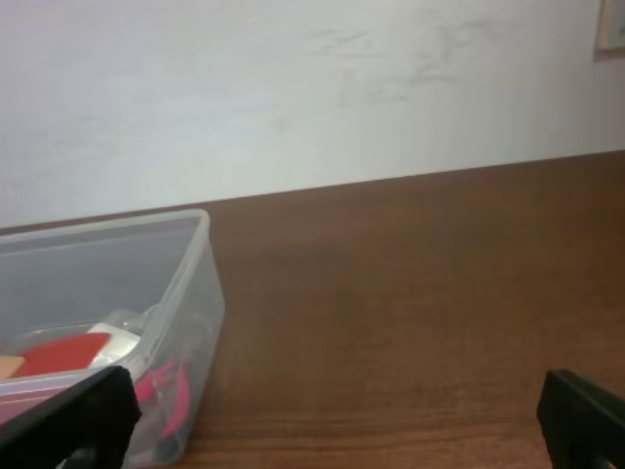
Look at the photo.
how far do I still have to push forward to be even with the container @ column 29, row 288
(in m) around 0.260 m
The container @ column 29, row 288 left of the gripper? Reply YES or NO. YES
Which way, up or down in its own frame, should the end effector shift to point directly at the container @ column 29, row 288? down
